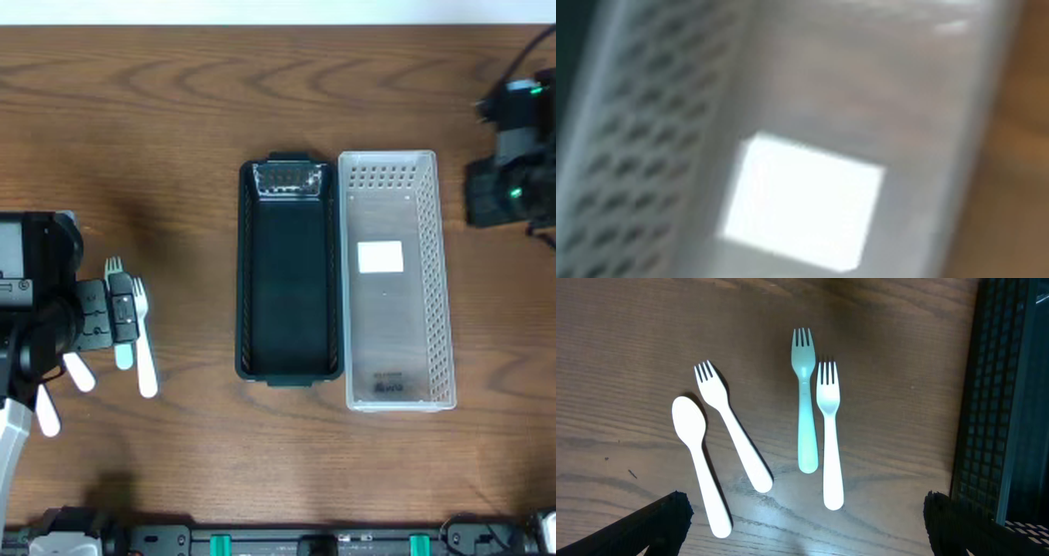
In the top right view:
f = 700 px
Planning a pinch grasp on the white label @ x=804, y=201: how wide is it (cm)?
6.2
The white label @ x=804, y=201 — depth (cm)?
30.1
